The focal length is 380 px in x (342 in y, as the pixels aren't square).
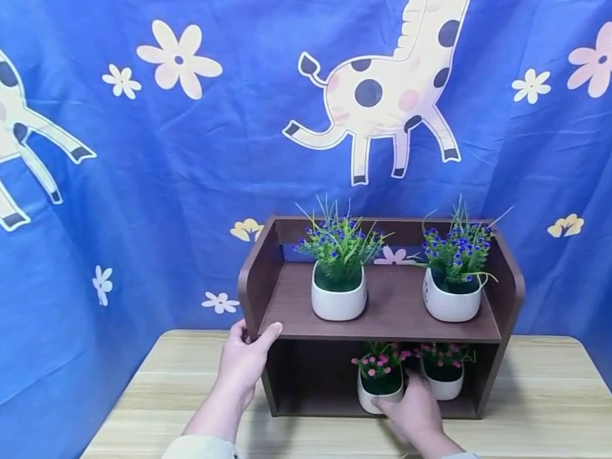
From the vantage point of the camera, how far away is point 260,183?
0.67 meters

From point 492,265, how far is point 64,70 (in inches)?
27.98

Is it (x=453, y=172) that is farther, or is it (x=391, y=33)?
(x=453, y=172)

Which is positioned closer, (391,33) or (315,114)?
(391,33)

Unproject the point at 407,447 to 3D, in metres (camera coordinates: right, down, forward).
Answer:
(0.178, 0.431, 0.657)

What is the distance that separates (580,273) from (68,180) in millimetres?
963

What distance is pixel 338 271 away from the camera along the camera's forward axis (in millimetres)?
587

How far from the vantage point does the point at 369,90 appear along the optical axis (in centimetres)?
54.7

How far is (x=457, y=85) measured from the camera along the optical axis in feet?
1.82

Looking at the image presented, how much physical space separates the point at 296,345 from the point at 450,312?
1.241 feet

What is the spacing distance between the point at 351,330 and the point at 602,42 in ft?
1.93

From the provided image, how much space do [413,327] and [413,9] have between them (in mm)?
505

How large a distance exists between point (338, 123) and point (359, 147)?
0.05 m

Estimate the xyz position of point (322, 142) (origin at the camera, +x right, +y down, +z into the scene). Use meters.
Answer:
(0.026, -0.152, 0.609)

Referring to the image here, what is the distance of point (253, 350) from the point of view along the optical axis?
0.57 m

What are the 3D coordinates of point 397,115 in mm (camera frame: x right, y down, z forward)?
(137, -191, 564)

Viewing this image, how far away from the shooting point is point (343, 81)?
547 millimetres

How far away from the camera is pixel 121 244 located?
792 mm

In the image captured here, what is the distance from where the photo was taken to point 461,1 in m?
0.47

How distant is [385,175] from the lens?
0.65 m
